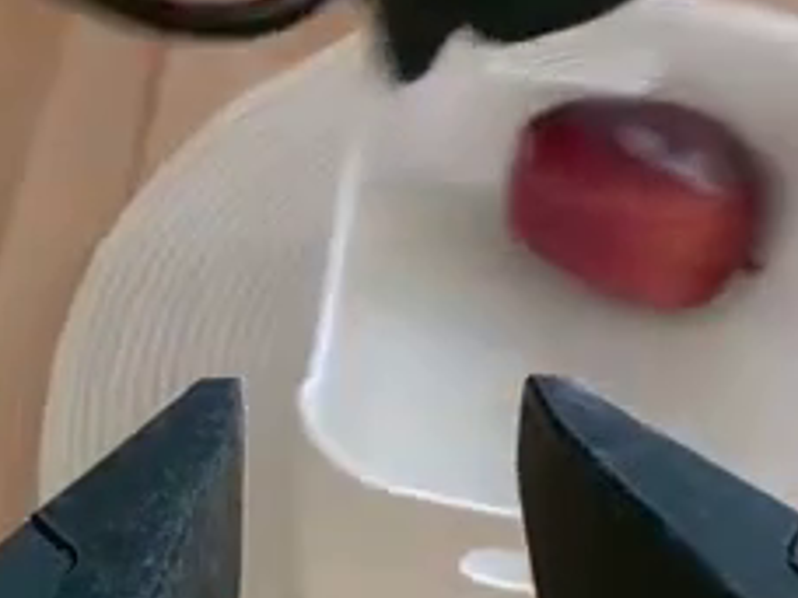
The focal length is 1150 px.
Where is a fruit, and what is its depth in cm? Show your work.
Position in the image: (635, 176)
Endpoints: (511, 164), (761, 232)
Size in pixels = sqrt((761 - 511)**2 + (232 - 164)**2) = 259 px
Physical size ~ 7.9 cm
Depth = focal length * physical size / size in pixels = 1150 * 7.9 / 259 = 35.1 cm
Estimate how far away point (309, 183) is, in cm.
43.0
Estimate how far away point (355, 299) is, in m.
0.40
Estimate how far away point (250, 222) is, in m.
0.42
